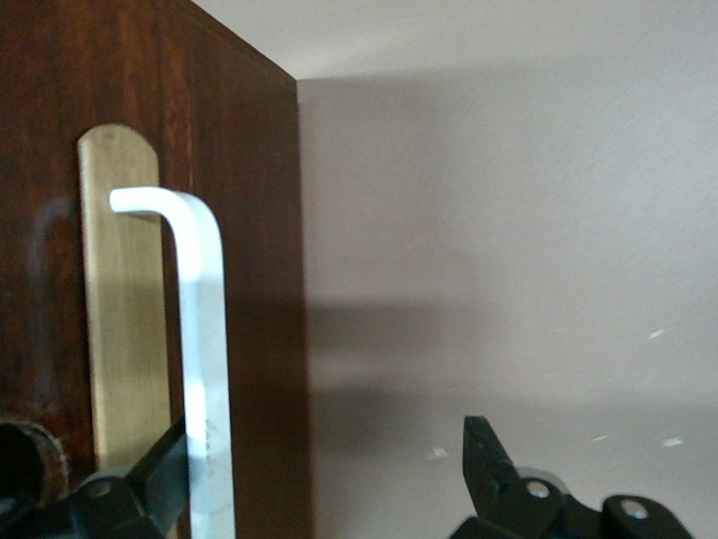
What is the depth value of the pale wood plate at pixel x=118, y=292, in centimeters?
13.6 centimeters
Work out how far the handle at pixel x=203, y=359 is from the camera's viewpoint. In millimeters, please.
123 millimeters
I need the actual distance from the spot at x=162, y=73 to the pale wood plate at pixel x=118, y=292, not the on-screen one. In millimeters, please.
82 millimeters
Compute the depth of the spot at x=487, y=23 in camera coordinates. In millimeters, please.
236 millimeters
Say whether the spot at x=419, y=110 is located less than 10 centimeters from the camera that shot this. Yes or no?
no
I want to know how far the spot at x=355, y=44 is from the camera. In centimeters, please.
26.4 centimeters
